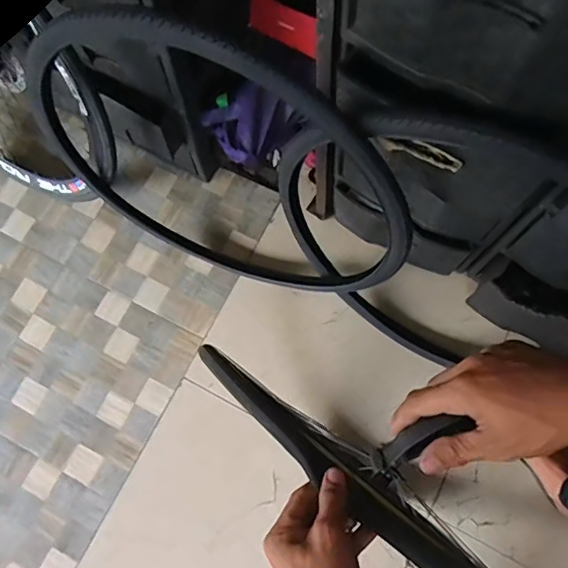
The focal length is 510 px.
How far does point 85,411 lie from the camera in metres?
1.142

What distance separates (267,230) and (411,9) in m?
0.734

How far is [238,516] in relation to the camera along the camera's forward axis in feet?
3.444

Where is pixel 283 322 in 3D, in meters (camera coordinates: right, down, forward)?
(-0.001, 0.086, 1.150)

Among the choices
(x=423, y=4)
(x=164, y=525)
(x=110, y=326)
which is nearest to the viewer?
(x=423, y=4)

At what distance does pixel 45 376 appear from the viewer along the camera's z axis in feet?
3.866

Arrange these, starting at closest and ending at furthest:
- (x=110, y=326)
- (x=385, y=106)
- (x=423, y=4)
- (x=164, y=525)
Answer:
(x=423, y=4)
(x=385, y=106)
(x=164, y=525)
(x=110, y=326)

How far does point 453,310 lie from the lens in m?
1.156

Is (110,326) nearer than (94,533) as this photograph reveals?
No

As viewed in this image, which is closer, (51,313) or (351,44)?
(351,44)

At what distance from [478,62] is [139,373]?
0.921m

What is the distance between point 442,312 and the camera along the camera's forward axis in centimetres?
115.7

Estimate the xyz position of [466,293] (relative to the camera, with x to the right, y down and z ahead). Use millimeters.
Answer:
(417, 21, 1167)

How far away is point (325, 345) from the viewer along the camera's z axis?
1138 millimetres

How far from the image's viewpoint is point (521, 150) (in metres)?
0.550

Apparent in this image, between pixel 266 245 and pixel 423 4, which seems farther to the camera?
pixel 266 245

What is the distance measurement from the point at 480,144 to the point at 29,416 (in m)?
1.084

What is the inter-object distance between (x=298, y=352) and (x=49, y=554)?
673mm

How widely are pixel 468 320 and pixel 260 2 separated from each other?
79.8 centimetres

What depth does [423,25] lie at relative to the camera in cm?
55.5

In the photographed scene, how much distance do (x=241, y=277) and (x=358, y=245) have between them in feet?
0.913

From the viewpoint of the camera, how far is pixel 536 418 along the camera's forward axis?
1.174 ft

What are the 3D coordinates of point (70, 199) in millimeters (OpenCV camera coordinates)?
(-534, -211, 1278)
